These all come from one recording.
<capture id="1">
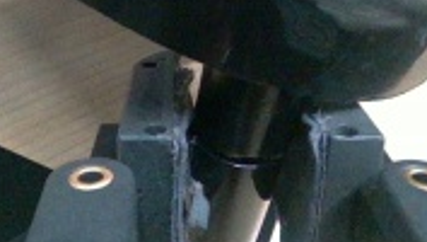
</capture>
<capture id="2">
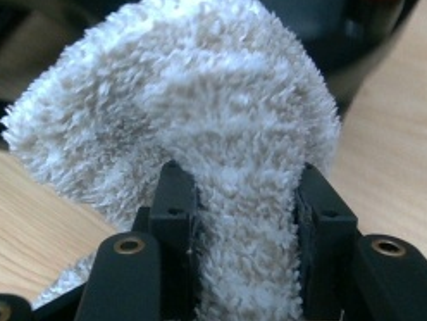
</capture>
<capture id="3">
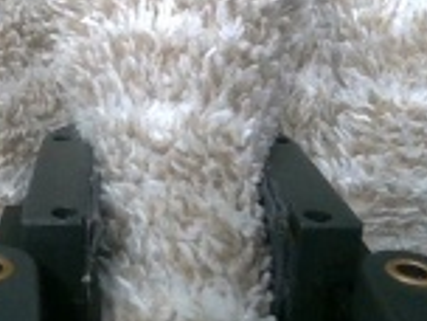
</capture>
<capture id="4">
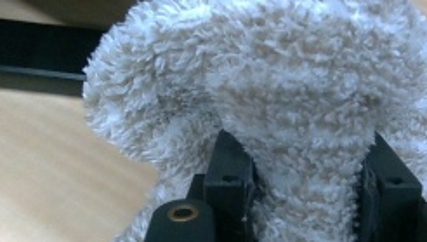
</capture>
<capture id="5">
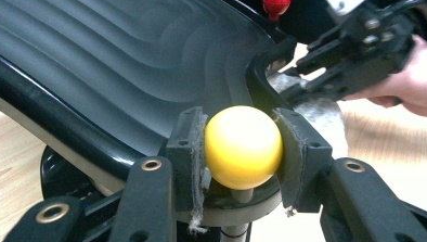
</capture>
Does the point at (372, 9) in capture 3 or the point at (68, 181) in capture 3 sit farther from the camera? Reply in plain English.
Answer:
Looks like the point at (372, 9) in capture 3.
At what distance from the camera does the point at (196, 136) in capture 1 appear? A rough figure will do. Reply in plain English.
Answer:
Approximately 4 inches.
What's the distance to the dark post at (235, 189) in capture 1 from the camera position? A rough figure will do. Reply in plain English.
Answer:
It's 4 inches away.
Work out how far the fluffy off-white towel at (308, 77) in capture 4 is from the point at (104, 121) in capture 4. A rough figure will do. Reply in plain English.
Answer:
I get 2 inches.
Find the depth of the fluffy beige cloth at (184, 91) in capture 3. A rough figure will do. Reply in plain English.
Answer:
It's about 4 inches away.
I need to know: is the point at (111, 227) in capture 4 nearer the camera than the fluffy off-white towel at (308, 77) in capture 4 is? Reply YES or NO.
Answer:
NO
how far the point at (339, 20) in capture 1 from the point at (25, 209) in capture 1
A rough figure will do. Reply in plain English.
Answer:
Estimated: 4 inches.
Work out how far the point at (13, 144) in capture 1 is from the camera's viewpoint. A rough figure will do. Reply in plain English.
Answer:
Around 7 inches.
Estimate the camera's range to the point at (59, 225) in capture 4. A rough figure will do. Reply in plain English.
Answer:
5 inches from the camera.
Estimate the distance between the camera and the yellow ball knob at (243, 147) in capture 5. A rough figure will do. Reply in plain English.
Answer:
3 inches or so.
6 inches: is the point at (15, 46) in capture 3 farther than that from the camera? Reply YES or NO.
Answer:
NO
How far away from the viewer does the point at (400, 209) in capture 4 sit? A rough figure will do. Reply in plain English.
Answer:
It's about 3 inches away.
